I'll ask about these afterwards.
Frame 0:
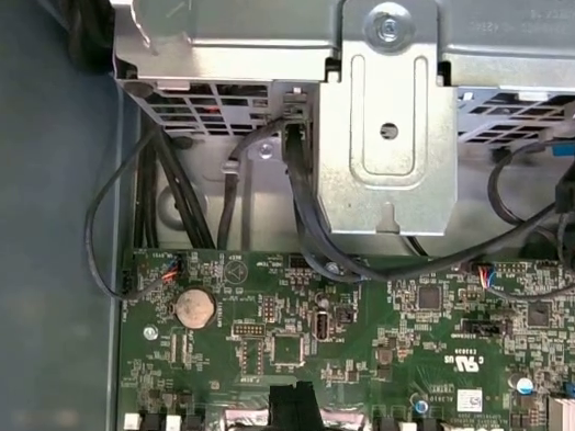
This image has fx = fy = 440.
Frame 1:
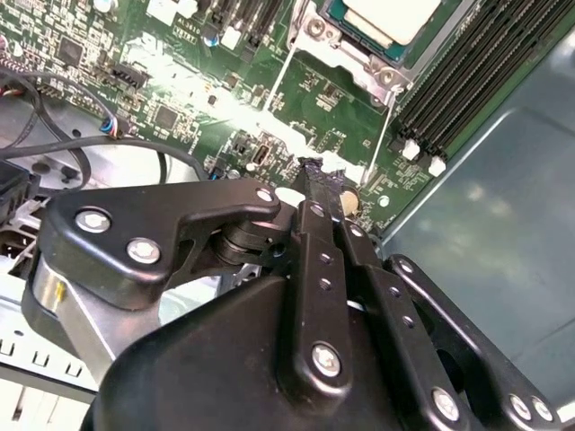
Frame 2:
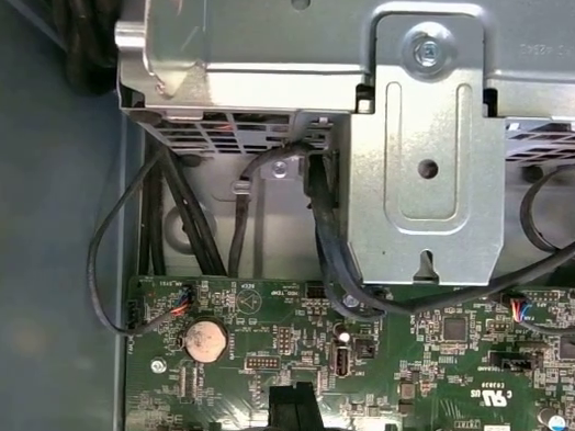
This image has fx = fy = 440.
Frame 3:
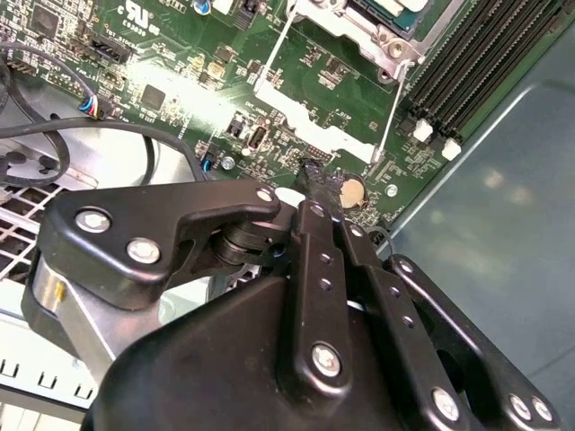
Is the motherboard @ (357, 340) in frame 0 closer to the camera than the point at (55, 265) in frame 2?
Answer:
no
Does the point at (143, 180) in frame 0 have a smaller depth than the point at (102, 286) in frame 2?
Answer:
no
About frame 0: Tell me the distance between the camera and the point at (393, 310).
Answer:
roughly 23.1 centimetres
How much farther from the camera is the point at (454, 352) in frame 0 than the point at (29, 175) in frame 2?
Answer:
10.2 centimetres
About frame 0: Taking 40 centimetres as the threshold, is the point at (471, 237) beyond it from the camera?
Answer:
no
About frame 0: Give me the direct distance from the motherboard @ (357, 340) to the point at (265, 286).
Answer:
roughly 5.5 centimetres
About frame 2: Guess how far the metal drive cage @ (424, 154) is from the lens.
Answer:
roughly 13.6 centimetres
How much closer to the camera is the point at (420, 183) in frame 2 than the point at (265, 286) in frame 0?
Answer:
9.3 centimetres
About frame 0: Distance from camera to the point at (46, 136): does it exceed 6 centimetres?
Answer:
yes
